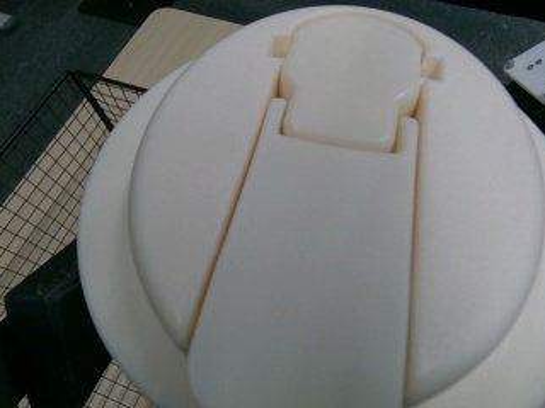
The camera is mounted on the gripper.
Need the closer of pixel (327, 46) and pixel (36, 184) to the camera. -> pixel (327, 46)
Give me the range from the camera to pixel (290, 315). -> 2.0 in
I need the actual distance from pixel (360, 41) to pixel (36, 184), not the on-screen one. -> 18.2 in
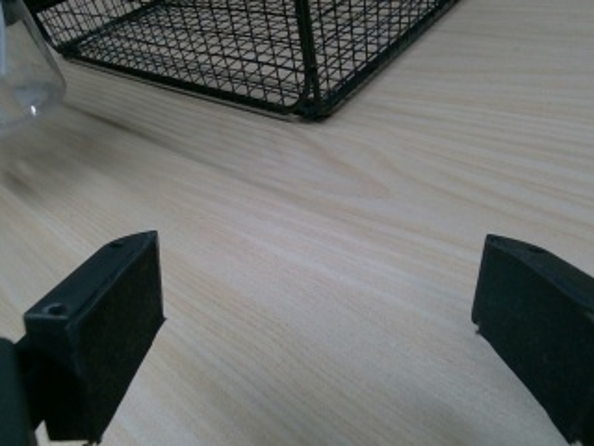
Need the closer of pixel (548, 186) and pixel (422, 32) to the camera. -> pixel (548, 186)
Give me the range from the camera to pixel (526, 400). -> 4.5 in
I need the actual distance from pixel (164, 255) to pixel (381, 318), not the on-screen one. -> 3.8 in
